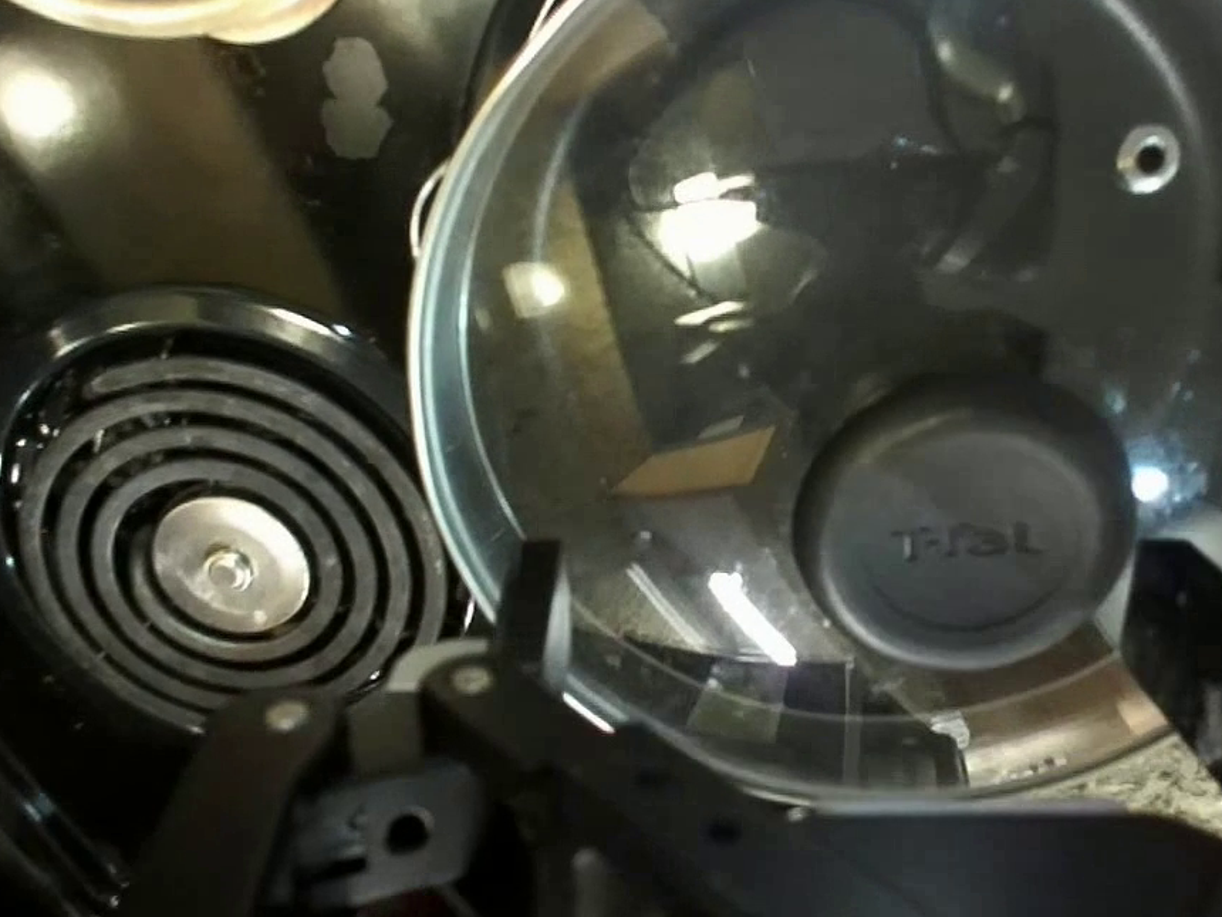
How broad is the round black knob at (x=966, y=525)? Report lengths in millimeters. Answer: 51 millimeters.
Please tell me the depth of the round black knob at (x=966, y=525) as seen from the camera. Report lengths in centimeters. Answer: 16.4 centimeters.
